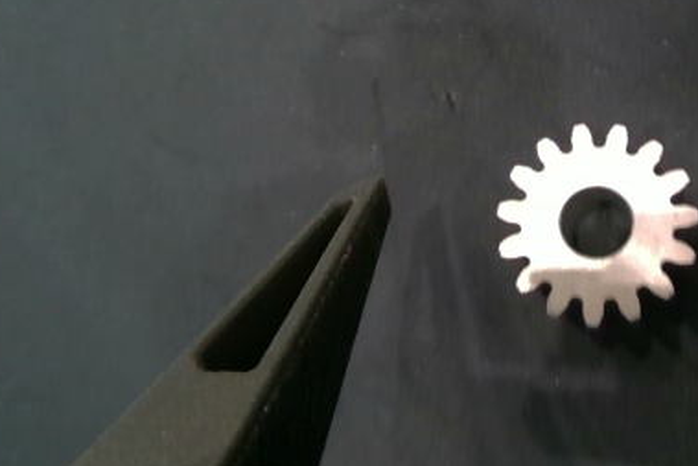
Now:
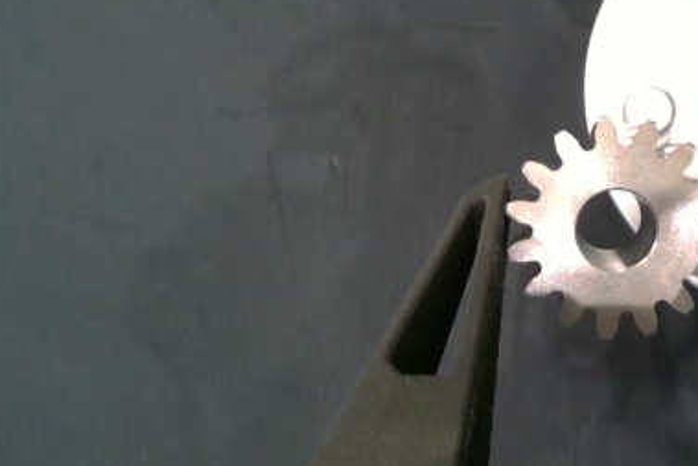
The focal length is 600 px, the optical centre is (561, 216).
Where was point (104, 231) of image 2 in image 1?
[179, 159]
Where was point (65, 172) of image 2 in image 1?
[142, 88]
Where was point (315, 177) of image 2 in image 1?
[429, 114]
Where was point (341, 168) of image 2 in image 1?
[460, 105]
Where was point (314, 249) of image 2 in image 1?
[420, 200]
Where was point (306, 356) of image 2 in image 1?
[402, 328]
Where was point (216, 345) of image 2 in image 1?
hidden
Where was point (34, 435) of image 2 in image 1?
[86, 388]
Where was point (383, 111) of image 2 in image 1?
[517, 39]
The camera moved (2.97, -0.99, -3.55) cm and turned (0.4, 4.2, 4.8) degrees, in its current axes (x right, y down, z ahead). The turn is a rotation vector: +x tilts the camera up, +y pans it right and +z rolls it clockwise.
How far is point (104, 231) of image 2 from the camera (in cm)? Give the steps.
Same point in image 1: (179, 159)
Lens distortion: small
Corrected for the turn = (179, 159) rotated by (-0.4, -4.2, -4.8) degrees = (111, 196)
Disparity in y = 196 - 231 = -35 px
Pixels from centre = 196 - 216 = -20 px
Depth = (focal length * move down - pixels from centre * move ahead) / disparity = (600 * (-0.99) - (-20) * (-3.55)) / (-35) = (-594 - 71) / (-35) = -665 / (-35) = 19.0 cm
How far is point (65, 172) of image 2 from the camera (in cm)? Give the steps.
Same point in image 1: (142, 88)
Lens distortion: too large to triangulate
Depth by eye: about 19.2 cm
